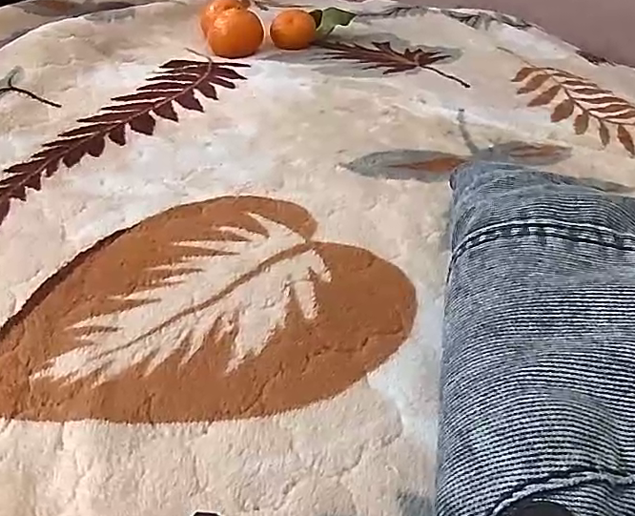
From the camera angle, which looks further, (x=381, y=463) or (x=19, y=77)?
(x=19, y=77)

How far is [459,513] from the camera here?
103mm

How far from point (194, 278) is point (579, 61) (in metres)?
0.451

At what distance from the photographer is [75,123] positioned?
296 mm

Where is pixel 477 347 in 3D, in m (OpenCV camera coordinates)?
(0.037, 0.021, 0.133)

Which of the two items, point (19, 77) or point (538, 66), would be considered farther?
point (538, 66)

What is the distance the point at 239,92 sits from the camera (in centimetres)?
34.2

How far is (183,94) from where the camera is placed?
0.334 metres

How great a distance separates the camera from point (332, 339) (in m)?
0.180

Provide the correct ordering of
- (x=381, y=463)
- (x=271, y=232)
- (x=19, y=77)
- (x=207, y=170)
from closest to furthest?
(x=381, y=463) → (x=271, y=232) → (x=207, y=170) → (x=19, y=77)

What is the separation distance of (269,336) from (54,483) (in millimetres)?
78

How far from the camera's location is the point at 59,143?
276mm

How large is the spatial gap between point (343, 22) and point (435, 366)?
0.353 metres

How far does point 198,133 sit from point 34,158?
0.085 meters

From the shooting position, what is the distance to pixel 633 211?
0.526ft

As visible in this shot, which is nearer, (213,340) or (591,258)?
(591,258)

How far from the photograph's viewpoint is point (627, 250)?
0.145 meters

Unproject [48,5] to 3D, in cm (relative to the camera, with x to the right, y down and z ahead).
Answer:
(-24.1, -22.2, 43.6)

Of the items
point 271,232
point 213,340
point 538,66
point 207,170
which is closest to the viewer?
point 213,340

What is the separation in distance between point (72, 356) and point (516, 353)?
0.413 feet

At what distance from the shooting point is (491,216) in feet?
0.579

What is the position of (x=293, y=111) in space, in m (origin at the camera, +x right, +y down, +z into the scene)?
(-0.016, -0.082, 0.322)

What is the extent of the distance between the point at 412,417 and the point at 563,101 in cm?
32.9
